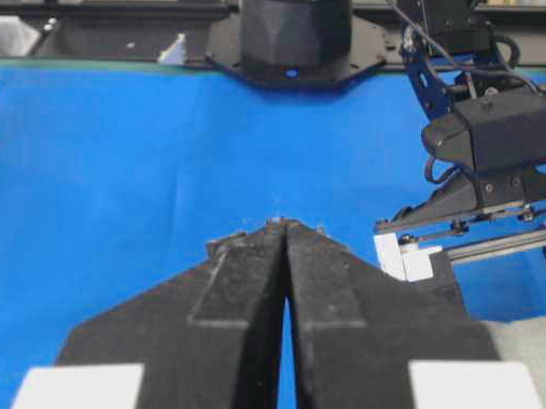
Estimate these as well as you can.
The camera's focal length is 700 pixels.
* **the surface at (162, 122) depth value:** 0.710 m.
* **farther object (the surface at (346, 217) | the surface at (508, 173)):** The surface at (346, 217).
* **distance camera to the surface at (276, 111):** 0.724 m.
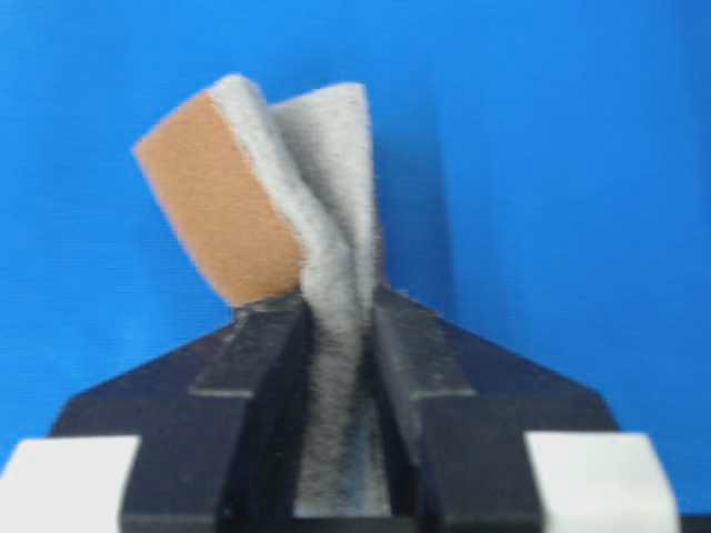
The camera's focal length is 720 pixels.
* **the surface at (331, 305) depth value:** 0.148 m.
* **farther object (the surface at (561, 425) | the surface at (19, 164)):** The surface at (19, 164).
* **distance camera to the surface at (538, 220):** 0.196 m.
